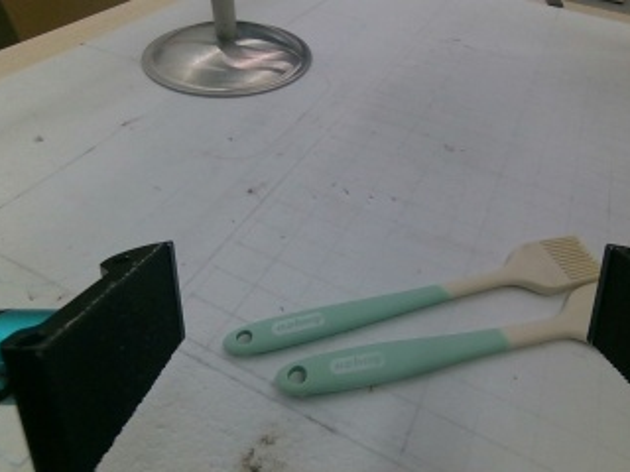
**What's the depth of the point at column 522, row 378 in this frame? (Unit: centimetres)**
18.6 centimetres.

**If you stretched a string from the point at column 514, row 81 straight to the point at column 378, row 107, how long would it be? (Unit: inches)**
5.7 inches.

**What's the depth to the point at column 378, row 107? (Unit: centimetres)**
34.1 centimetres.

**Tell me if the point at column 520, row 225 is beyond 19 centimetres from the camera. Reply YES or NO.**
YES.

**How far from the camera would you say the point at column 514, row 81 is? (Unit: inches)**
15.0 inches.

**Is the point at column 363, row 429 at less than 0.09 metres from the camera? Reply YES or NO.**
NO.

